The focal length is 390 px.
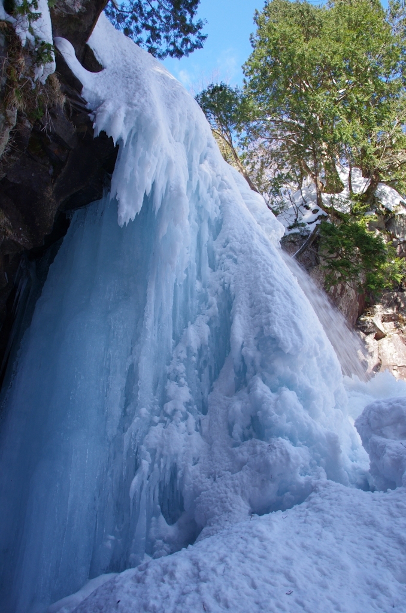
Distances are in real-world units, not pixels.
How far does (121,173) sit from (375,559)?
3224 millimetres

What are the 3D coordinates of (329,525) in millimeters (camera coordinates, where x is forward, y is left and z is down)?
(1857, -606, 1053)

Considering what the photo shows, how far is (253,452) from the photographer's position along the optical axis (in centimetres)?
259

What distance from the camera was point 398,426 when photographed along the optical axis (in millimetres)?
2332

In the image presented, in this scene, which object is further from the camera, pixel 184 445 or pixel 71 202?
pixel 71 202

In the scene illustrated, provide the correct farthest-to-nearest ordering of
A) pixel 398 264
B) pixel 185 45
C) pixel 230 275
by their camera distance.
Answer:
1. pixel 398 264
2. pixel 185 45
3. pixel 230 275

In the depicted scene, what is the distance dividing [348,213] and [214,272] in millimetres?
7406

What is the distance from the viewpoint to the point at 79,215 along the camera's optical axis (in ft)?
14.7

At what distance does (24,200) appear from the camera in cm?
368

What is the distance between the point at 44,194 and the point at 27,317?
1635 mm

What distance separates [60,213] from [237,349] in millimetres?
2886

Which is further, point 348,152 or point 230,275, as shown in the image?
point 348,152

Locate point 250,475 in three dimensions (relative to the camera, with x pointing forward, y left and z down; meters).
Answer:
(2.49, -0.30, 1.09)

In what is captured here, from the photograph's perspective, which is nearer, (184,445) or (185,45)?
(184,445)

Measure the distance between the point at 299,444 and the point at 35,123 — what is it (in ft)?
11.0

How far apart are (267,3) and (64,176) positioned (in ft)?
38.0

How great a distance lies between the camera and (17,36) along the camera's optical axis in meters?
2.85

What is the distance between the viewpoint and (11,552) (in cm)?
294

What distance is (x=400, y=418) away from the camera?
2.33m

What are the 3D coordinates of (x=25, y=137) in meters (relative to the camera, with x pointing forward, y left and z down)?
(3.26, 1.50, -1.43)

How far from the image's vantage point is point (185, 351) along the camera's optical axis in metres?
3.25

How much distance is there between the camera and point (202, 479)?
2.65 meters

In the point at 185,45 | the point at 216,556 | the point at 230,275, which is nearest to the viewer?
the point at 216,556
